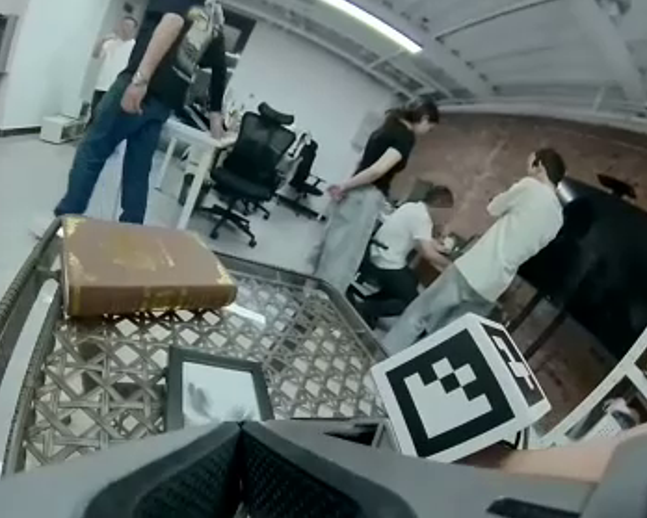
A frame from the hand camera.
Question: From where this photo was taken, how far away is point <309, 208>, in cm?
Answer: 487.7 cm

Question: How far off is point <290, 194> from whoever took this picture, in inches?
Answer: 187.9 in

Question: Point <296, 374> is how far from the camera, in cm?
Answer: 37.2 cm

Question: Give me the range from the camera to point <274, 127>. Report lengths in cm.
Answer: 244.0 cm

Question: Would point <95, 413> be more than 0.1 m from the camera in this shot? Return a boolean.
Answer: true

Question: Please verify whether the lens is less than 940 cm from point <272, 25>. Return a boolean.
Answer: true

